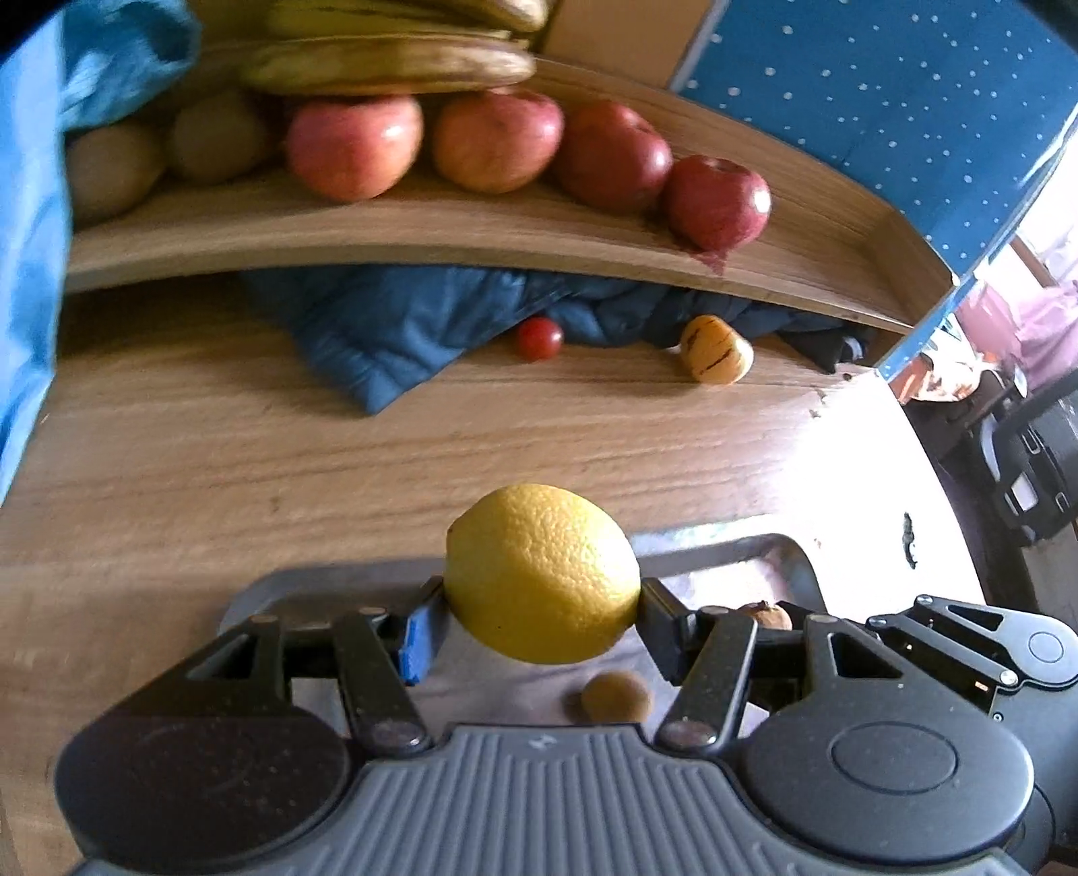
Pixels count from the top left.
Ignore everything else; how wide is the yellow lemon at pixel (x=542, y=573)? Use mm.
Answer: 54 millimetres.
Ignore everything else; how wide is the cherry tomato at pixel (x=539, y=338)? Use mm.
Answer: 27 millimetres.
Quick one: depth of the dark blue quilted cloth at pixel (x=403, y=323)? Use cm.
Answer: 22 centimetres.
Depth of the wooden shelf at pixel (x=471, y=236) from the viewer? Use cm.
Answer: 22 centimetres.
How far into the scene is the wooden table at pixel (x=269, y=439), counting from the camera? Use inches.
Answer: 8 inches.
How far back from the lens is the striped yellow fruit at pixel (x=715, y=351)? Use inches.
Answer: 11 inches.
